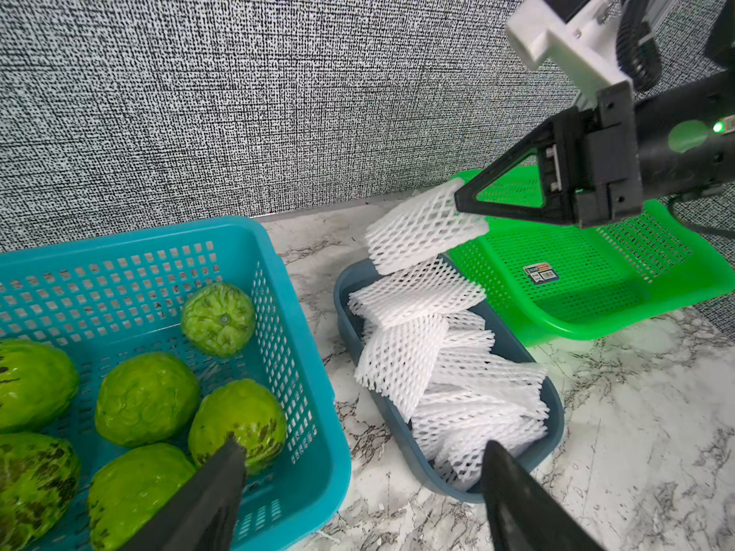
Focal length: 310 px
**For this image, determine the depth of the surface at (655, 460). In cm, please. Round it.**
36 centimetres.

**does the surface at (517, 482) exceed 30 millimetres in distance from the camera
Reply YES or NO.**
YES.

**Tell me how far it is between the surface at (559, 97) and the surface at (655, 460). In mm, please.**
598 millimetres.

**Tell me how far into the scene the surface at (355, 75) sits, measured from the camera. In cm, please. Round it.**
41 centimetres.

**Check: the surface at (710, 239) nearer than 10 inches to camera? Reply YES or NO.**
NO.

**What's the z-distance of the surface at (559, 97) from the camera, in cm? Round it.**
63 centimetres.

